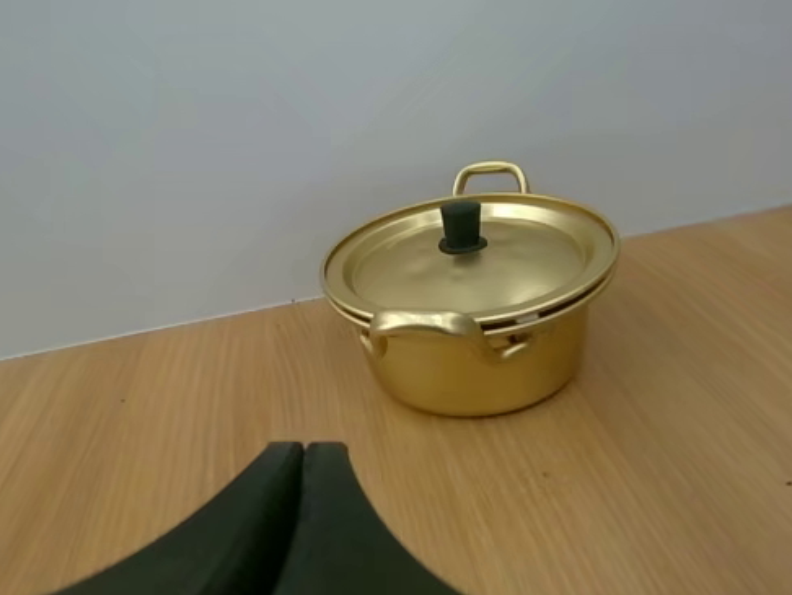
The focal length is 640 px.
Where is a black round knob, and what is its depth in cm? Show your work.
Location: (463, 238)
Opposite edges: (462, 201), (462, 253)
Size in pixels = 253 − 201 = 52 px
Physical size ≈ 2.9 cm
Distance = focal length × physical size ÷ size in pixels = 640 × 2.9 ÷ 52 = 35.7 cm
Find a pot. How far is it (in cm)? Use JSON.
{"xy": [466, 290], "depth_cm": 32.8}
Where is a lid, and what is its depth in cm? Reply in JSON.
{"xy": [499, 258], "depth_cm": 35.3}
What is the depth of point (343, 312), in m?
0.336
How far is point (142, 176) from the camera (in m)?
0.446
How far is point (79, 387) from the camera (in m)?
0.446
